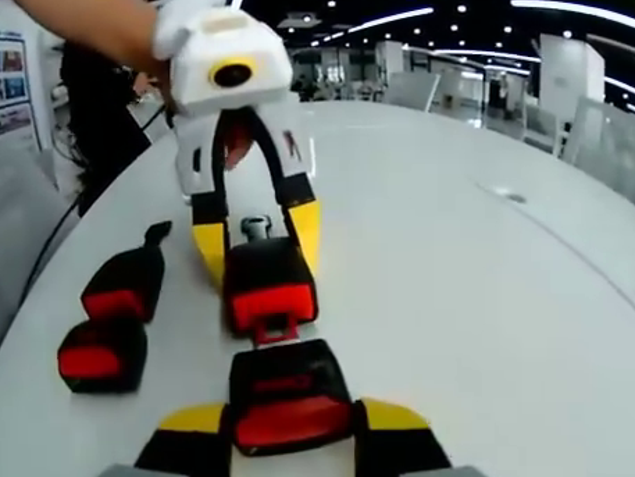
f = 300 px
(1) Tell me the distance from the viewpoint to point column 168, row 296. Tell me briefly.
Solution: That's 19.0 centimeters.
(2) Compute the depth of point column 339, row 356 in camera coordinates. Tell me briefly.
Solution: That's 14.9 centimeters.
(3) Estimate the true distance between point column 128, row 395 and point column 168, row 296. Tell me briefly.
Solution: 8.4 centimeters
(4) What's the depth of point column 128, row 395 in this frame? Tell me briefly.
Solution: It's about 11.8 centimeters away.
(5) Assess if point column 75, row 334 is at a larger distance from the camera than point column 377, row 60. Yes or no?
Solution: no
(6) What is the direct line distance between point column 416, row 42 and point column 377, row 60? Tell me briefly.
Solution: Around 100.2 centimeters.
(7) Point column 75, row 334 is how far from point column 63, row 299? Tell me briefly.
Solution: Roughly 11.3 centimeters.
